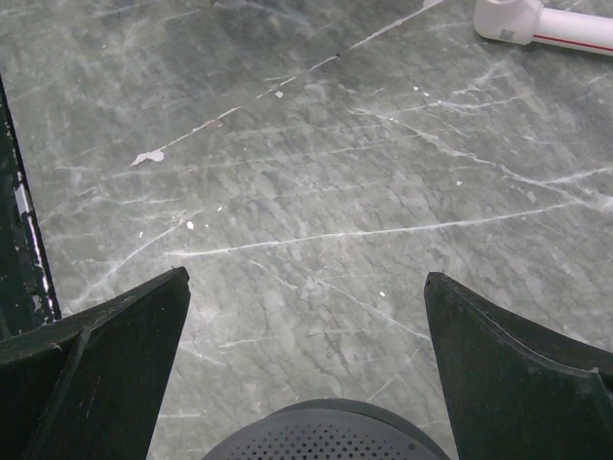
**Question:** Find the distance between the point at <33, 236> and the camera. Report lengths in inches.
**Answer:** Somewhere near 15.6 inches.

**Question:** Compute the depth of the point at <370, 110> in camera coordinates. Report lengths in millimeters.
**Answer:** It's 364 millimeters away.

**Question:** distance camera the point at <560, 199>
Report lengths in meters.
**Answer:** It's 0.311 meters away.

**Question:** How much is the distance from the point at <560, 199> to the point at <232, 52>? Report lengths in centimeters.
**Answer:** It's about 31.9 centimeters.

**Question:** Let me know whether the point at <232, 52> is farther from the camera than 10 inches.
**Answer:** yes

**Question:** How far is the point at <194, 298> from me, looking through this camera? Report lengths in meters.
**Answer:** 0.347 meters.

